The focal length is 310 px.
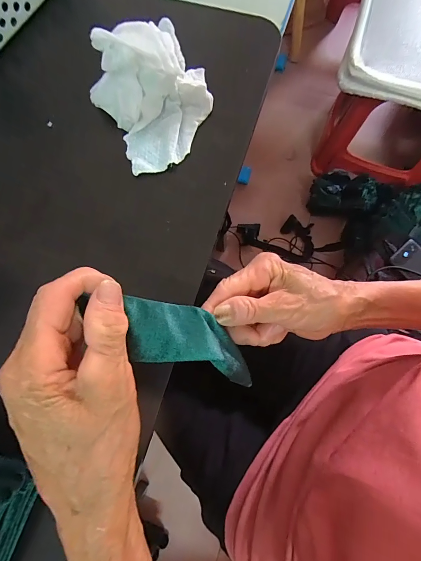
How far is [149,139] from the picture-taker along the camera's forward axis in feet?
0.96

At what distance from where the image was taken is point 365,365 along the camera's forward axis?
35.6 cm

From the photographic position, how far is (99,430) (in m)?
0.14

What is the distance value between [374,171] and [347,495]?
38.25 inches

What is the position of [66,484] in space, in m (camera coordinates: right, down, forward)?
(-0.064, 0.090, 0.137)

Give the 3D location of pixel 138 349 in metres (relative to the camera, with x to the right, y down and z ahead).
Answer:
(-0.042, 0.039, 0.178)

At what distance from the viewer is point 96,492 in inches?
5.51

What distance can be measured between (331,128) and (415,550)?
111.0 cm

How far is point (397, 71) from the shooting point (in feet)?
2.08

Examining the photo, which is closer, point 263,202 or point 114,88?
point 114,88

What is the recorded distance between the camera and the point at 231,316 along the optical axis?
0.23 metres

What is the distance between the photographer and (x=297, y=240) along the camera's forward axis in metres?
1.06

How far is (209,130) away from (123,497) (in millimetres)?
289

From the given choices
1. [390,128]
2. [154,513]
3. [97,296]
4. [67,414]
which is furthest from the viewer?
[390,128]

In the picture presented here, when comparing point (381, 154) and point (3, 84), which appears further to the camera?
point (381, 154)

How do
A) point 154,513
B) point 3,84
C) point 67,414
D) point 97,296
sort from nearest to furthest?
point 67,414
point 97,296
point 3,84
point 154,513

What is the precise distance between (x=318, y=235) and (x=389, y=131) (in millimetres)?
447

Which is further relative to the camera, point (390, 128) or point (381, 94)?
point (390, 128)

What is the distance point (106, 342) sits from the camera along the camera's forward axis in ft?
0.50

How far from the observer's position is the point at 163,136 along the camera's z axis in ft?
0.95

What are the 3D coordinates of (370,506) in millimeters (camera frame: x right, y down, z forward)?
(102, 145, 199)

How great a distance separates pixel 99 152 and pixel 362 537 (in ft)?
1.18

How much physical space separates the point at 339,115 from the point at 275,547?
107.2cm
